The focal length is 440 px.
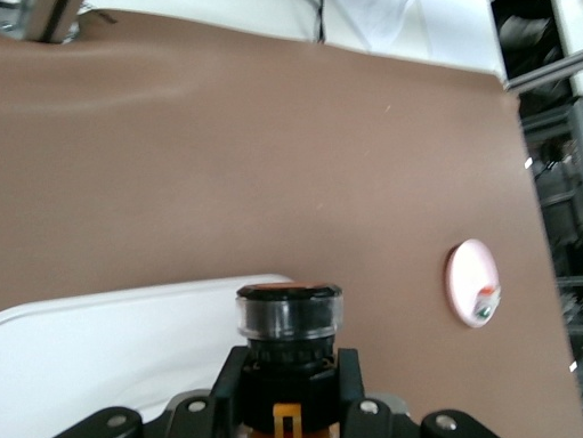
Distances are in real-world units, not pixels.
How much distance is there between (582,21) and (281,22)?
1.788m

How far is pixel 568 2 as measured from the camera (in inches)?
70.24

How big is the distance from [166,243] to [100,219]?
80mm

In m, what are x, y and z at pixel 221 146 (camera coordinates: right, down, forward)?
(-0.097, -0.101, 0.627)

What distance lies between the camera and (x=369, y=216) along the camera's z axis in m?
0.791

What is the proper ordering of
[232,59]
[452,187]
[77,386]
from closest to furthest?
1. [77,386]
2. [232,59]
3. [452,187]

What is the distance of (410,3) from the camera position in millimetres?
1000

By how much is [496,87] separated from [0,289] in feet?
3.996

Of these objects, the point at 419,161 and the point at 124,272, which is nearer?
the point at 124,272

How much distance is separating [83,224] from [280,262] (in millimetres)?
269

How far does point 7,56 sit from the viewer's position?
48.7 centimetres

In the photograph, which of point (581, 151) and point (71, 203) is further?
point (581, 151)

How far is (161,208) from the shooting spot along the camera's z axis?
1.840ft

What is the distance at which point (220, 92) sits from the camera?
64.0 centimetres

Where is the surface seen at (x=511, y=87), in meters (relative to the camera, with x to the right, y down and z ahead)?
(0.643, -0.385, 1.247)

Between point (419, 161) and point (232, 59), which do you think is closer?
point (232, 59)

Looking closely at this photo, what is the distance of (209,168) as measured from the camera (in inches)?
23.99

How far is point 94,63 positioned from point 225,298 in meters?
0.330

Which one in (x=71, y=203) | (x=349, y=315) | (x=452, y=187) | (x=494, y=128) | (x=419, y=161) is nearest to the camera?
(x=71, y=203)

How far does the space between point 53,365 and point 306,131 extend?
511 millimetres

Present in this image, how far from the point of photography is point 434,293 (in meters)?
0.871

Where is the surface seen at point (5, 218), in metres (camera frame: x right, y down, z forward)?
(-0.288, -0.001, 0.462)

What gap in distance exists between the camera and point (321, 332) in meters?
0.138
